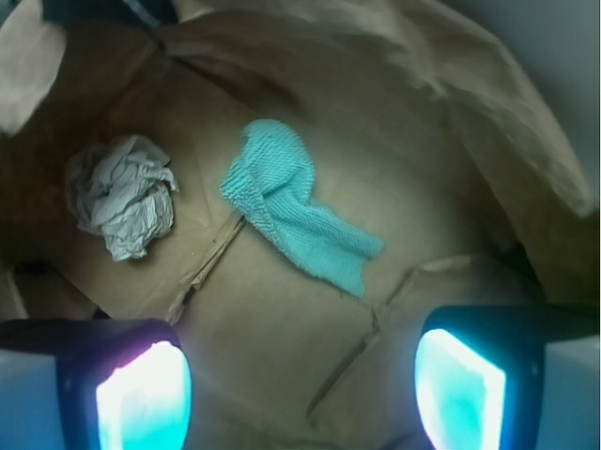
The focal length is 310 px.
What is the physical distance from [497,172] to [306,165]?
3.26 inches

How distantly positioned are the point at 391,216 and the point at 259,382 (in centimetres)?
13.0

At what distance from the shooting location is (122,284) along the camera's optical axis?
0.18 m

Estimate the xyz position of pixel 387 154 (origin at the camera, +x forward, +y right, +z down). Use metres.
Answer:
(0.179, 0.059, -0.044)

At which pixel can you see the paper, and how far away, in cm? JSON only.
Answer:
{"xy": [122, 195], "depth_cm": 15.2}

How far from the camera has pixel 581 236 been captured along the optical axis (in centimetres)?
9.3

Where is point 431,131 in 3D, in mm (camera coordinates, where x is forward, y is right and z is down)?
(158, 76, -51)

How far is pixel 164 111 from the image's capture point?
0.18 meters

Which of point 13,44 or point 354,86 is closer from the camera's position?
point 13,44

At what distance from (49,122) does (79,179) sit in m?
0.03

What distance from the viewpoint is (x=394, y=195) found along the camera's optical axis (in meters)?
0.18

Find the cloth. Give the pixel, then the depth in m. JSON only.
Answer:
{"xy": [290, 210], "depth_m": 0.157}

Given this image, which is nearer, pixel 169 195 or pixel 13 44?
pixel 13 44

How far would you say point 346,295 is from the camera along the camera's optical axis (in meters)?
0.19

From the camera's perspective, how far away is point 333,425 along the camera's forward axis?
18.7cm

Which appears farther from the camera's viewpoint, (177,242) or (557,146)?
(177,242)

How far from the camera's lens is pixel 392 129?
0.17 m

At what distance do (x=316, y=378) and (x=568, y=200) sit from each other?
15.8cm

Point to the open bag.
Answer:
(487, 122)

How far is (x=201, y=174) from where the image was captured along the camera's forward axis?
184 millimetres
